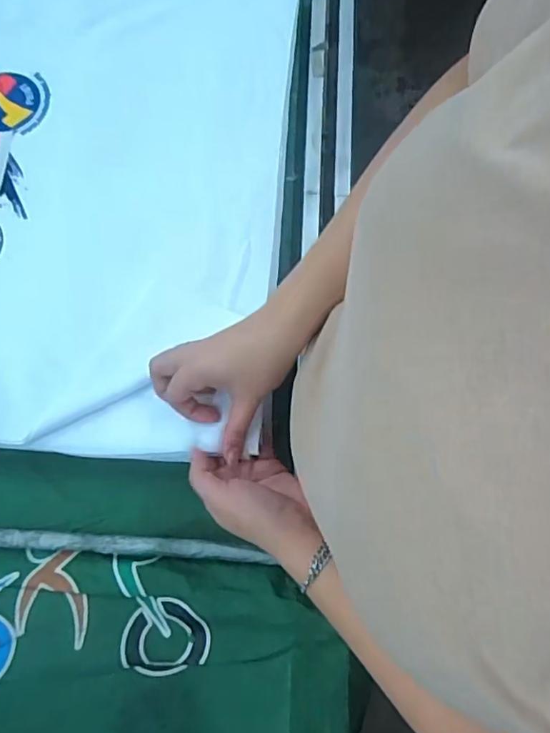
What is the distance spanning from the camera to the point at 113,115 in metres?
0.596

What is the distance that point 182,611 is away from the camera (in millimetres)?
452

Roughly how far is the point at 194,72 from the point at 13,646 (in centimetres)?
60.1

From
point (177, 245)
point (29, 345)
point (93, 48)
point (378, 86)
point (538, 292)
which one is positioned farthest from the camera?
point (378, 86)

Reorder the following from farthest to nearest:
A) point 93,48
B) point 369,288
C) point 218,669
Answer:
point 93,48
point 218,669
point 369,288

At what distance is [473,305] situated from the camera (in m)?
0.207

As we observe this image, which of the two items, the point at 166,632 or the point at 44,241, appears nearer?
the point at 166,632

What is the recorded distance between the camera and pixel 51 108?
58.2 centimetres

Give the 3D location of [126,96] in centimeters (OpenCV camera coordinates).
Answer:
(-15.9, -29.2, 60.3)

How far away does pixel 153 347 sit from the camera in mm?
494

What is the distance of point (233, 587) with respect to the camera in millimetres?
448

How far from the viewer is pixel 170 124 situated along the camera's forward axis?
0.608m

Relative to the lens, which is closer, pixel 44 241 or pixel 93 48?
pixel 44 241

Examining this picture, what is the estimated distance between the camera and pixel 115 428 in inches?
18.57

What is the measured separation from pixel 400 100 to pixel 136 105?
1.273 m

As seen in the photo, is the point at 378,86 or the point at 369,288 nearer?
the point at 369,288

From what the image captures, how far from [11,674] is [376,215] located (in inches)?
18.15

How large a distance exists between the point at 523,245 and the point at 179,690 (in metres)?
0.439

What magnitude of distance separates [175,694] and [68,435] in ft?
0.775

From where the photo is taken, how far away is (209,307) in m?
0.513

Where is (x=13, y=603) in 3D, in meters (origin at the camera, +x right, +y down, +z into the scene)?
(-0.222, 0.204, 0.462)

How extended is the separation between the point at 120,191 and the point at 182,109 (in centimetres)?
13.0

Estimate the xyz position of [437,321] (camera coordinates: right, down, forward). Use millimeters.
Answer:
(69, -18, 220)
